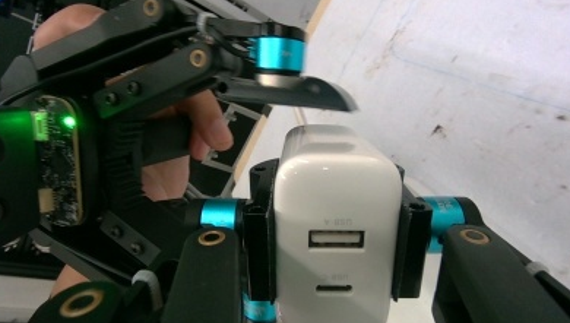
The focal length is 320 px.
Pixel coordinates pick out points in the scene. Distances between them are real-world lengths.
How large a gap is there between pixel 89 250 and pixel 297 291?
0.088 metres

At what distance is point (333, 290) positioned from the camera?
84 mm

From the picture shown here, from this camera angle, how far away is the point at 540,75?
0.186m

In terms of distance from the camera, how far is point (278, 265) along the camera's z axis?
0.083 metres

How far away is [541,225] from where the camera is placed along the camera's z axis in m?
0.161

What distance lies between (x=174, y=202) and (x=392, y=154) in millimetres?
189

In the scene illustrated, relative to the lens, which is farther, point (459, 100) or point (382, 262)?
point (459, 100)

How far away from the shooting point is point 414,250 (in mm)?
79

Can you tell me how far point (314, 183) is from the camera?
3.00 inches

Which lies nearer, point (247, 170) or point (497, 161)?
point (497, 161)

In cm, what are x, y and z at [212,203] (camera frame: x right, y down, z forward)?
(-2.0, 1.2, 8.8)

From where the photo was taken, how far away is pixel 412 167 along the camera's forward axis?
244mm

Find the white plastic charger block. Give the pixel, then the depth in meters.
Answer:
[338,236], 0.080 meters

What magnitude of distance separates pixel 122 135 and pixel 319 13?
0.432 m

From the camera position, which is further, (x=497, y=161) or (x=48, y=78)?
(x=497, y=161)

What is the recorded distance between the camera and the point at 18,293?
1111 millimetres

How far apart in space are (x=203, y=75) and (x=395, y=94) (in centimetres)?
22.6

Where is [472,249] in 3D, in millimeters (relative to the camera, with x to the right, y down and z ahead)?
(39, 18, 65)
